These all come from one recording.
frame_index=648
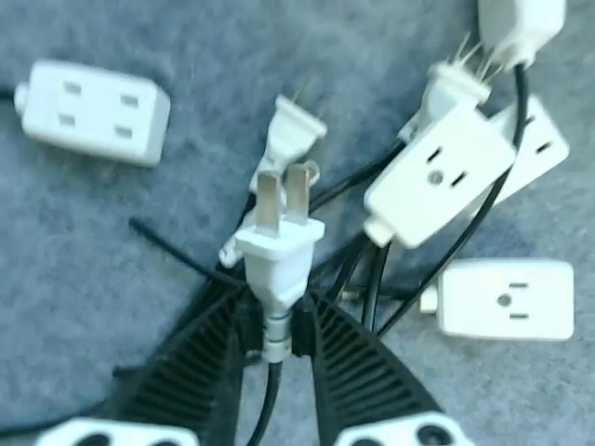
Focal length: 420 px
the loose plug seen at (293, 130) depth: 16.8 centimeters
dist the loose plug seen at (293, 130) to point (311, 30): 4.7 centimeters
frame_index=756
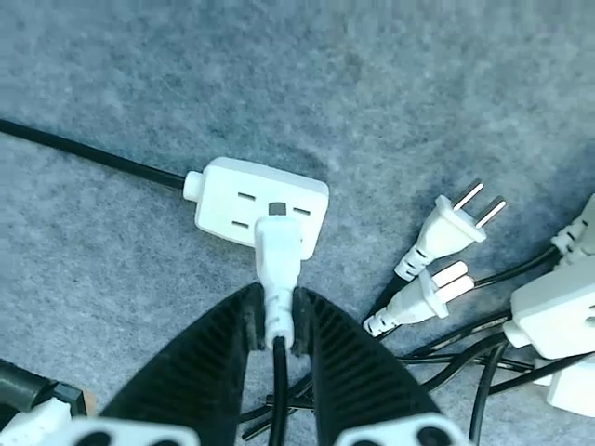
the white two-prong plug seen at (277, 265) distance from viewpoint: 13.2 centimeters
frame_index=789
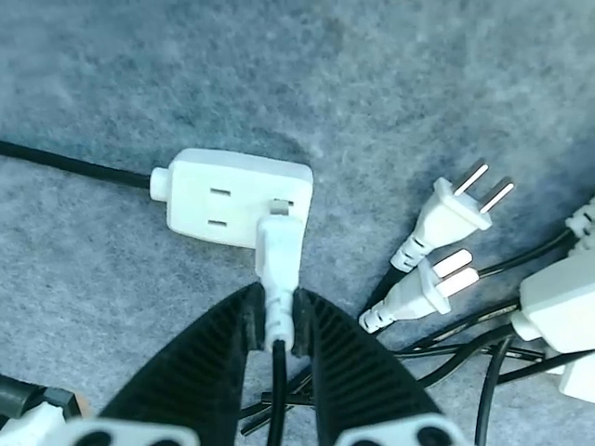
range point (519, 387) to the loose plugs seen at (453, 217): 10.9 centimeters
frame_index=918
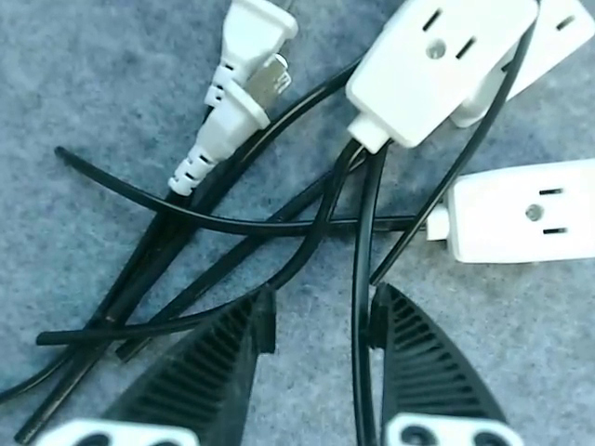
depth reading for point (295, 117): 14.0 centimeters
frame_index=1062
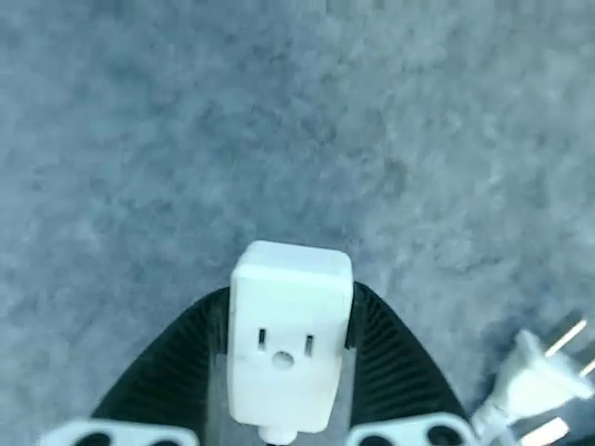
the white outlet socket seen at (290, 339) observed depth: 11.2 centimeters
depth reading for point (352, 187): 12.8 centimeters
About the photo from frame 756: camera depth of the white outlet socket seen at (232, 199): 15.8 centimeters
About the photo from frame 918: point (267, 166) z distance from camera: 14.3 centimeters
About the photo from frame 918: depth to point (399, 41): 11.4 centimeters
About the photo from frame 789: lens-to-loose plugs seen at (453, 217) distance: 15.0 centimeters
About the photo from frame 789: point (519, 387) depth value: 20.3 centimeters
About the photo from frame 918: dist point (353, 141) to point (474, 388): 7.7 centimeters
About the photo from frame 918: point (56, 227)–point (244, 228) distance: 6.2 centimeters
